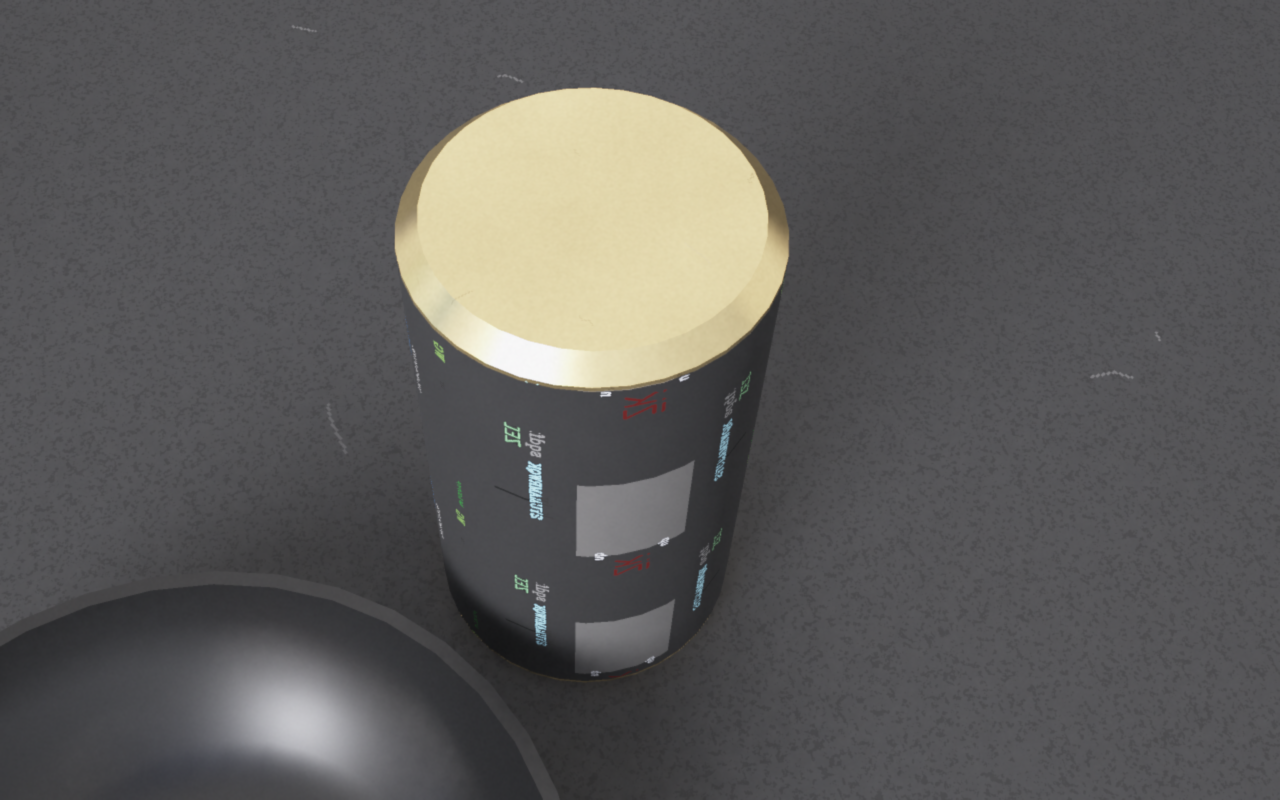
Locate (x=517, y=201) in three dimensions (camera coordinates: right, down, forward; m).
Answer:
(-0.020, -0.033, 0.230)

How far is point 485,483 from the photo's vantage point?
0.816 feet

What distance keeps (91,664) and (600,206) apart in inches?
5.77

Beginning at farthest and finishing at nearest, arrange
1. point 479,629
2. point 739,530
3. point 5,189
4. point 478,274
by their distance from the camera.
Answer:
point 5,189 > point 739,530 > point 479,629 > point 478,274

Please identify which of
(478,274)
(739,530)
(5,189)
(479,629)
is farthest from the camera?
(5,189)

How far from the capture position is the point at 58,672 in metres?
0.28

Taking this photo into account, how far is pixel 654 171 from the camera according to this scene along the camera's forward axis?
9.27 inches

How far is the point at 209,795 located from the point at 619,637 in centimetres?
9.2

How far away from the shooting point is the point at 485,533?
0.27 meters

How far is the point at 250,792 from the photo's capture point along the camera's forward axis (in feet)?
0.96

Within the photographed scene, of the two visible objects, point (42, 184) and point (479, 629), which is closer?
point (479, 629)

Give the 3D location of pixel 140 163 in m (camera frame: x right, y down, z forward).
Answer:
(-0.142, -0.067, 0.396)

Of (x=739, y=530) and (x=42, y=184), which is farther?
(x=42, y=184)

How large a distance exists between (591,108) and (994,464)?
0.16m

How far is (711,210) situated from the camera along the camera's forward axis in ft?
0.76

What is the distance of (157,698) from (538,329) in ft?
0.44

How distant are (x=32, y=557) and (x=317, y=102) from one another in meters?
0.16

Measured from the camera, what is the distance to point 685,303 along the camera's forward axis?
22.0cm

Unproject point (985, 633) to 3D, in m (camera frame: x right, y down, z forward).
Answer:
(0.080, 0.054, 0.324)

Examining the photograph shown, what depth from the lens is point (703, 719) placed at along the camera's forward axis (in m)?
0.31

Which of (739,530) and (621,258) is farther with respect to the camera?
(739,530)

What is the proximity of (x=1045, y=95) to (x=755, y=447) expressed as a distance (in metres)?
0.16

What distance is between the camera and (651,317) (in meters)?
0.22
